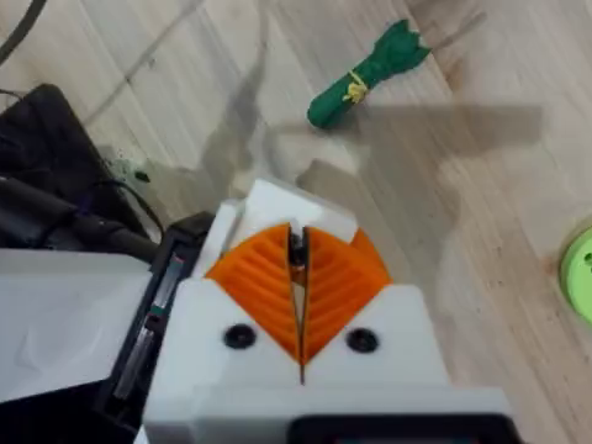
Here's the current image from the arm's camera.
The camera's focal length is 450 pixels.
the spot at (217,243) z distance from camera: 19.4 cm
the dark-green vegetable seen at (365,75) z-depth: 33.5 cm
the spot at (458,376) camera depth: 39.0 cm
depth to the spot at (400,274): 38.2 cm
